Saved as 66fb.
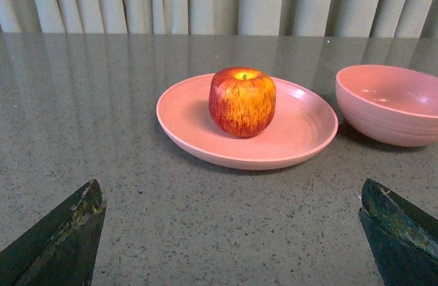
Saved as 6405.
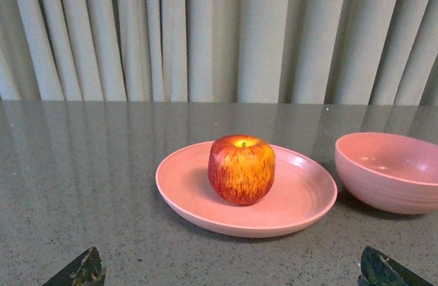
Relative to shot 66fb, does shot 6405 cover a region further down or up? up
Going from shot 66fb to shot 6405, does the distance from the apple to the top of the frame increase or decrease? increase
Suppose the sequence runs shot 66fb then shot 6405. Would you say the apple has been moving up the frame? no
